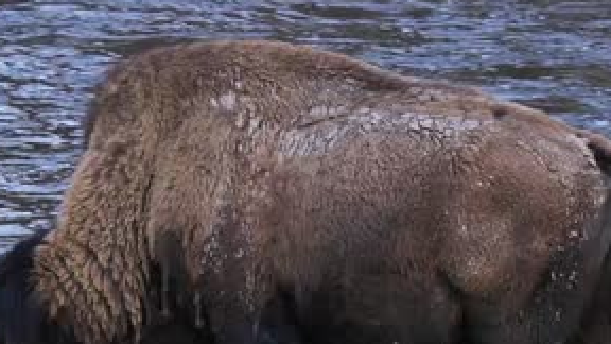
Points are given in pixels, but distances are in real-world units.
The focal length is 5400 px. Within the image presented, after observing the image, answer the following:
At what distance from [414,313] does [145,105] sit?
194 cm

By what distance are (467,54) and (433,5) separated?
382 centimetres

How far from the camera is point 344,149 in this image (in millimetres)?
21848

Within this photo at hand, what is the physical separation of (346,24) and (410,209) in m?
26.4

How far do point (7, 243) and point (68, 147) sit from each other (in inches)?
206

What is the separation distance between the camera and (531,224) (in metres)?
20.9

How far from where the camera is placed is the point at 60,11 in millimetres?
48548

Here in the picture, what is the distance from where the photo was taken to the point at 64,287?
22816mm

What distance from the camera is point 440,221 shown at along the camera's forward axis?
836 inches

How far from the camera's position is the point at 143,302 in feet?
74.9

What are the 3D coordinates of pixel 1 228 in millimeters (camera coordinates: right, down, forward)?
(-1990, 367, 35291)

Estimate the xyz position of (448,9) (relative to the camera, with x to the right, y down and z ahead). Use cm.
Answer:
(130, -147, 4903)

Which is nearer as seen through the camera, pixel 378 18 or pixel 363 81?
pixel 363 81

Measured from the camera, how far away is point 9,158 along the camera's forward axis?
129 ft

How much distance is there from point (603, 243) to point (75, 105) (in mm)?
21179

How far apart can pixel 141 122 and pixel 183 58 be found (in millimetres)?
402

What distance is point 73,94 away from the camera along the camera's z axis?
140 feet

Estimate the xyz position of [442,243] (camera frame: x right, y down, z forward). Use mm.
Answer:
(538, 279, 21241)

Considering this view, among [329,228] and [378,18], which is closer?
[329,228]

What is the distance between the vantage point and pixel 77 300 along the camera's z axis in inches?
898
